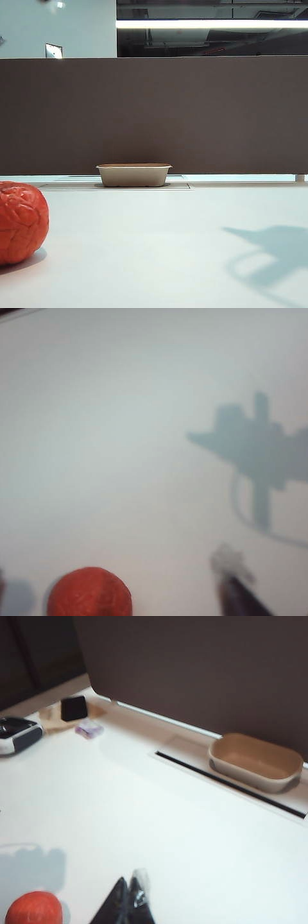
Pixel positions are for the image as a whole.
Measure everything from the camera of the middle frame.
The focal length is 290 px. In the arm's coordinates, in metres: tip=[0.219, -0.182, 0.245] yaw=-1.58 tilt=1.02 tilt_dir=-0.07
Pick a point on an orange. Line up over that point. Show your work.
Orange: at (90, 592)
Spot straight below the gripper: (104, 607)
Offset right in the picture ≈ -0.012 m
Offset up in the picture ≈ 0.010 m
Picture right, in the arm's axes = (cos(yaw), sin(yaw)) = (cos(-1.58), sin(-1.58)) = (-0.009, -1.000)
Picture up, in the arm's axes = (-sin(yaw), cos(yaw)) = (1.000, -0.009)
Move = offset right × picture right + offset up × picture up = -0.012 × (-0.009, -1.000) + 0.010 × (1.000, -0.009) = (0.010, 0.012) m
Goal = tip + move = (0.219, -0.182) + (0.010, 0.012) = (0.229, -0.170) m
Length of the move = √(0.010² + 0.012²) = 0.016 m
Already lined up (within 0.02 m)? 0.016 < 0.02, so yes
